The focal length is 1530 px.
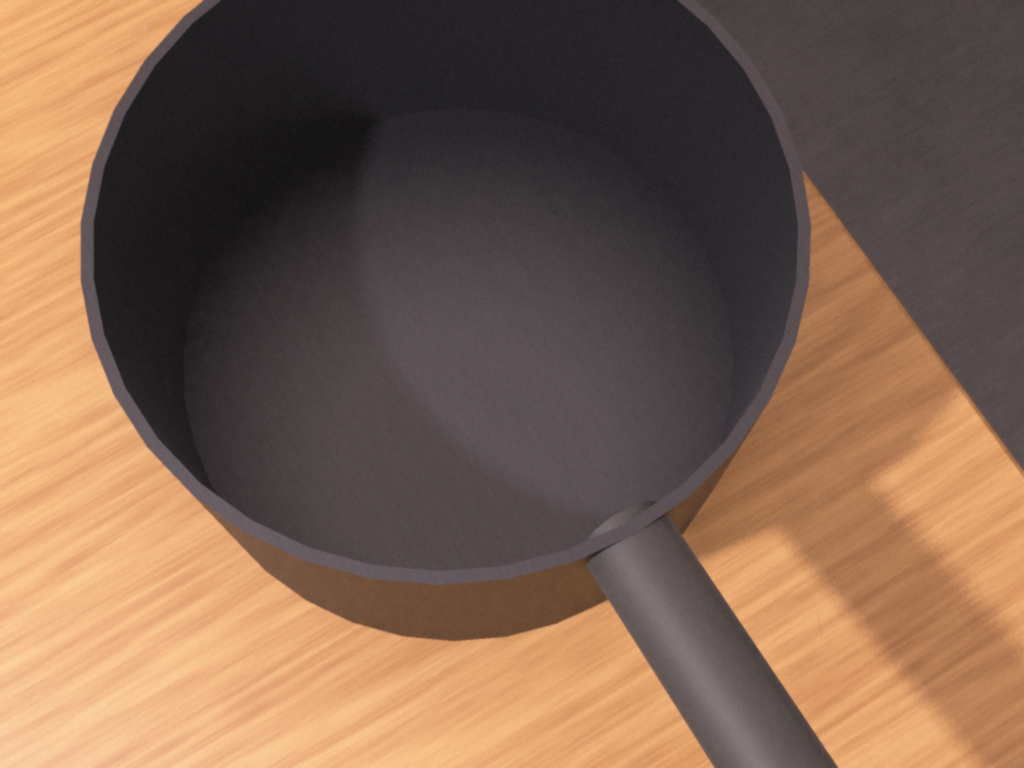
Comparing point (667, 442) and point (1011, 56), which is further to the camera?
point (1011, 56)

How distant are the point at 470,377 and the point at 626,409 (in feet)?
0.150

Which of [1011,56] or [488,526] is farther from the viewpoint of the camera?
[1011,56]

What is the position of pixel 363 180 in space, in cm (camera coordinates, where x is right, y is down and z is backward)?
(-4.5, -6.1, -45.9)

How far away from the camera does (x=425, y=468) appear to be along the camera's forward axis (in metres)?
0.431

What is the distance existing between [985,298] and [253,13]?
900 millimetres

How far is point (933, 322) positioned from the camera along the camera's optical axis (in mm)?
1171

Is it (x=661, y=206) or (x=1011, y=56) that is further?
(x=1011, y=56)

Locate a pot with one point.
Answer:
[463, 313]

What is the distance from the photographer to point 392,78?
44.6 cm

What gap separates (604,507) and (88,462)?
14.7 centimetres

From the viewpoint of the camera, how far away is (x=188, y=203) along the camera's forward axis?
420 mm

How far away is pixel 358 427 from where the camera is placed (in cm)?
43.5

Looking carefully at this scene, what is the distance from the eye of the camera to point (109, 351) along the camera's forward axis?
34.5 cm

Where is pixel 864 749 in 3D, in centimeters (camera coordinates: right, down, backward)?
(9.5, 9.8, -41.1)

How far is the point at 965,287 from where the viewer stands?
1181mm

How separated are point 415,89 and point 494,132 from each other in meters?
0.028

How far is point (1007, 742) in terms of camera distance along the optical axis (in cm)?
41.1
